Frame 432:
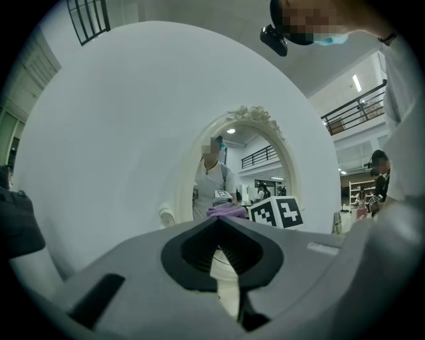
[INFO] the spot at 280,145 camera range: 425 millimeters
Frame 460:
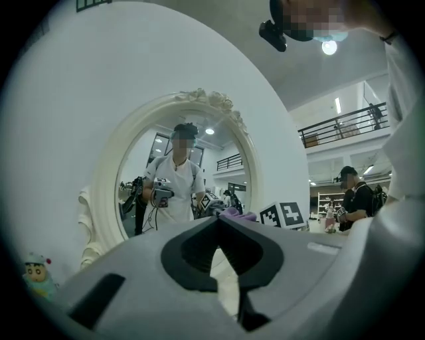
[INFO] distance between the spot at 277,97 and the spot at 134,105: 1477 millimeters
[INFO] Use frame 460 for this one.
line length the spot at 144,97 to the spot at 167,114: 86 millimeters
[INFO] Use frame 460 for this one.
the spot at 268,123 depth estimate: 588 millimeters
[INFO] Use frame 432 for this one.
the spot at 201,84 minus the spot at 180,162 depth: 72 millimeters
